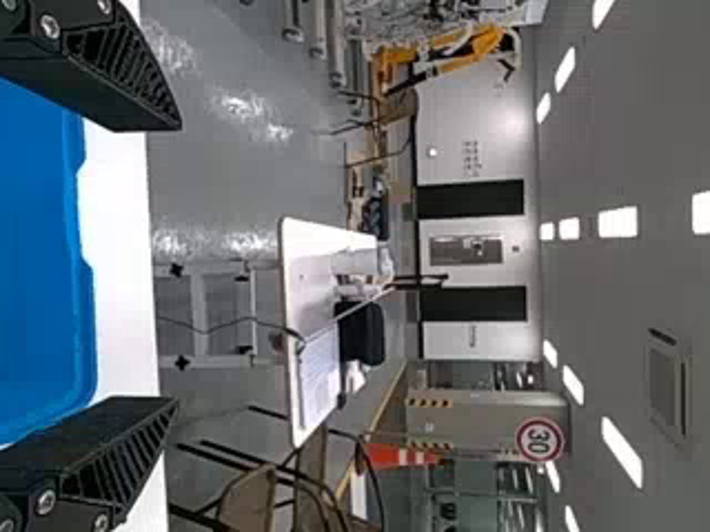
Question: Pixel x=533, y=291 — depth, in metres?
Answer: Around 8.269 metres.

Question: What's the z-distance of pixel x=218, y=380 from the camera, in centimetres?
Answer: Pixel x=218, y=380 sits about 222.2 centimetres away.

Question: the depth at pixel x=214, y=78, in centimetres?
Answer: Maybe 232.7 centimetres.

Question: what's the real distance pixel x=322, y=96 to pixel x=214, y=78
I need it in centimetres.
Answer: The distance is about 184.7 centimetres.

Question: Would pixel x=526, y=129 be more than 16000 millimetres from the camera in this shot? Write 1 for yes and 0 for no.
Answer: 0

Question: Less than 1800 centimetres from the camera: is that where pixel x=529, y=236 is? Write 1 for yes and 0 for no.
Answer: 1

